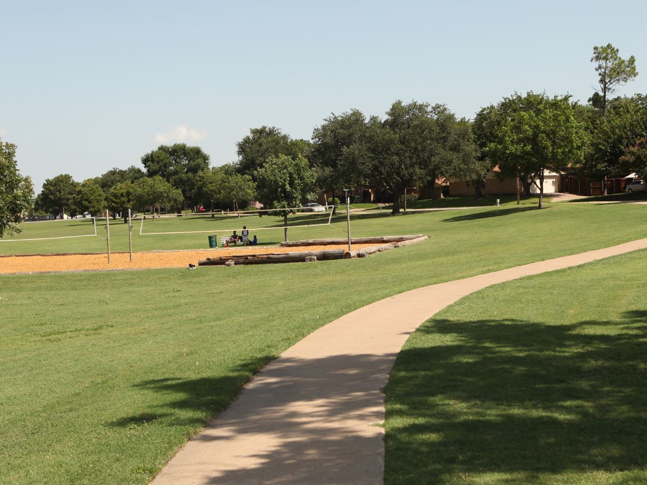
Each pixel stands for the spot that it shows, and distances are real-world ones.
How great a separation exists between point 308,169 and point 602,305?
1549 inches

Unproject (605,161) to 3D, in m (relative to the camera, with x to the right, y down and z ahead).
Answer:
(26.79, -7.71, 72.86)

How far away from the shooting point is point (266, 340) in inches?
487

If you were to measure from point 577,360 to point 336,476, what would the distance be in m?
4.28

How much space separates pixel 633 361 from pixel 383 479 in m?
4.36

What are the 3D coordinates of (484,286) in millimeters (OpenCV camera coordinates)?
(3479, 964, 16695)

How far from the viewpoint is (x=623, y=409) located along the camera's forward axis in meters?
7.19

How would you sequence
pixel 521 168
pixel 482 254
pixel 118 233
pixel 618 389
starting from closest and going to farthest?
pixel 618 389
pixel 482 254
pixel 521 168
pixel 118 233

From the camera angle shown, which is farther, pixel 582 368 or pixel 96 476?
pixel 582 368

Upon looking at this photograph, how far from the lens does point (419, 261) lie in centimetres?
2731

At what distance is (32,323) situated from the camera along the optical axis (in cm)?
1844

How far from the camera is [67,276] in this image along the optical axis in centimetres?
3080

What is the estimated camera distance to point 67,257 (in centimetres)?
4384

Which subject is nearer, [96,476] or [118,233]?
[96,476]

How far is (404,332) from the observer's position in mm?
12043

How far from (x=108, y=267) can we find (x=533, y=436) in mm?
30530

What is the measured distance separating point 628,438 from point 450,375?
275cm

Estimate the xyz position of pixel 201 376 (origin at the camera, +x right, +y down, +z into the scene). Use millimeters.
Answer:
(-1580, 1735, 10088)

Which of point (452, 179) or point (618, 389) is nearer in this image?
point (618, 389)

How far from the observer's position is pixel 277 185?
4919cm

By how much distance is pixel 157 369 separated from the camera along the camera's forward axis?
1090cm

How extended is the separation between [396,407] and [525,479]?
2.22 meters

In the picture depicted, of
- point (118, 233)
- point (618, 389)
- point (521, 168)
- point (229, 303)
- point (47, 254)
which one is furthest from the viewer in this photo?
point (118, 233)
